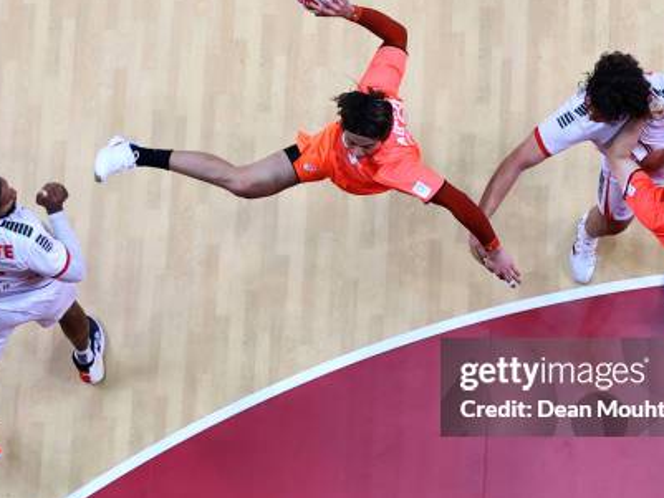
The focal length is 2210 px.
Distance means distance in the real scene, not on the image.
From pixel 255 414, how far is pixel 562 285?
1.67 m

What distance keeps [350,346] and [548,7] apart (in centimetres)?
217

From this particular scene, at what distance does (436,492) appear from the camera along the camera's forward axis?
10.6m

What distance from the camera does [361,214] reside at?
452 inches

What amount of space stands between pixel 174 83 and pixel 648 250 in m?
2.69

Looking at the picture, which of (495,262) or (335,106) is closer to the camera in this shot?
(495,262)

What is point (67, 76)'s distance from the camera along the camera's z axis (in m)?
11.9

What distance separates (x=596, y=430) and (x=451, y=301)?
1.04m

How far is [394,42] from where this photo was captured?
9877 mm

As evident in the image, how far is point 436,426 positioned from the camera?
10784mm

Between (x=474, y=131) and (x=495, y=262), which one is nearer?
(x=495, y=262)

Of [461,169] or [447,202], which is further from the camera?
[461,169]

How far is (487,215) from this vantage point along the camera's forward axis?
9.72 m

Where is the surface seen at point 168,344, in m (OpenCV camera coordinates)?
(-0.84, 0.49, 11.26)

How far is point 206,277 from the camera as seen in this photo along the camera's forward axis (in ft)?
37.3

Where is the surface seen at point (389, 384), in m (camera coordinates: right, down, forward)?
(0.29, 0.67, 10.93)

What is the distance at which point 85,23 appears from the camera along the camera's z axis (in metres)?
12.0

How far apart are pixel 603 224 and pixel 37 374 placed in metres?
3.02

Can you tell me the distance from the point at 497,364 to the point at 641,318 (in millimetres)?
750

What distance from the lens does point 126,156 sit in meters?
10.0

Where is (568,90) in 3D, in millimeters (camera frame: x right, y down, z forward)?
(1237, -831, 11540)
